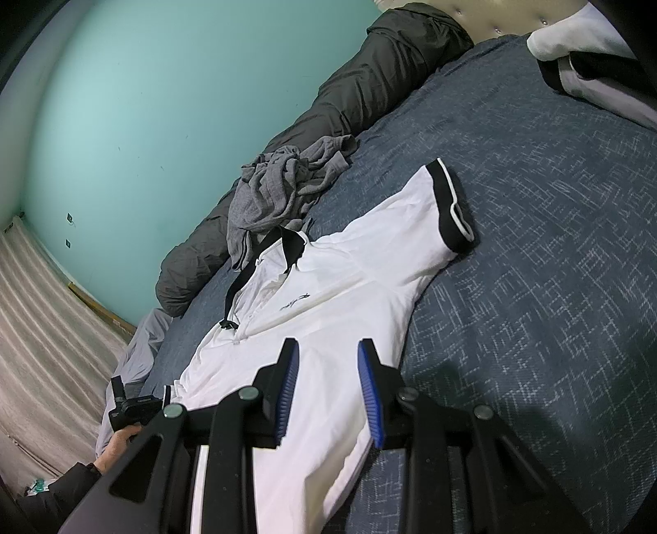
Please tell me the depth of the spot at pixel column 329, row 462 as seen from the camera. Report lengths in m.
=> 0.142 m
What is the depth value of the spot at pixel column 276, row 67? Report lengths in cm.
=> 76.0 cm
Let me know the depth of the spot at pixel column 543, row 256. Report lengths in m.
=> 0.122 m
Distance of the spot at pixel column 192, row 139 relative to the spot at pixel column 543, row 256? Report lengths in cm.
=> 128.5 cm
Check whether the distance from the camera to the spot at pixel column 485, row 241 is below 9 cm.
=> no
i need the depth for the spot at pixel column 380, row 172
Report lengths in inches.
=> 16.8 in
